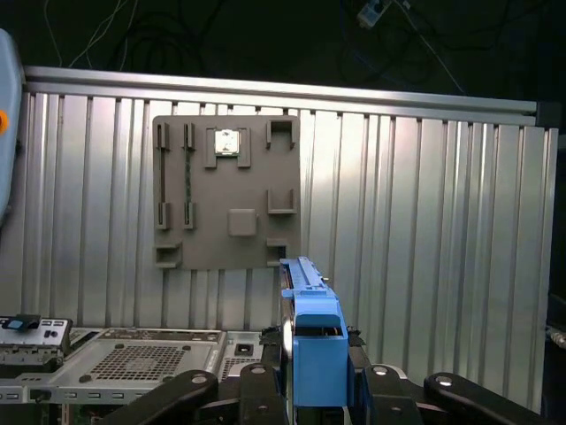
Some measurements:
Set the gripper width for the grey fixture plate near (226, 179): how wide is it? It measures about 20.2 cm.
